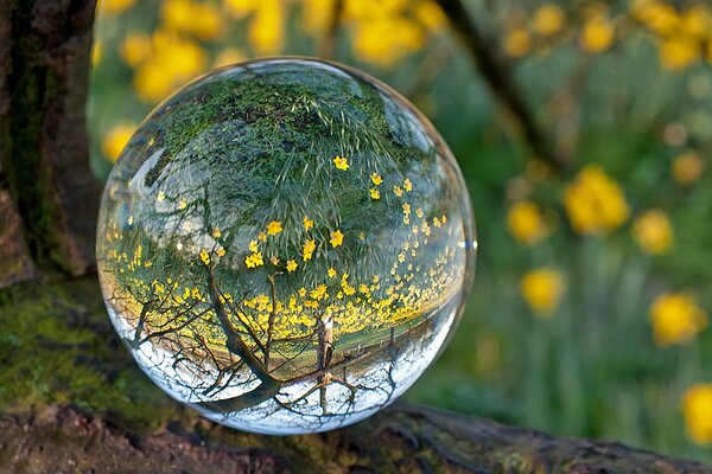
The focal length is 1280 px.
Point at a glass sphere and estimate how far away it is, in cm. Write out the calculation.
Position in the image: (286, 247)
Edges: (147, 375), (421, 115)
Apparent size = √((421 − 147)² + (375 − 115)²) = 378 px
Actual size ≈ 8.0 cm
Depth = focal length × actual size ÷ apparent size = 1280 × 8.0 ÷ 378 = 27.1 cm
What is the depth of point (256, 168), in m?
0.266
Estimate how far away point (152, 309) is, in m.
0.272
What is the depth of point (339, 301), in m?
0.267
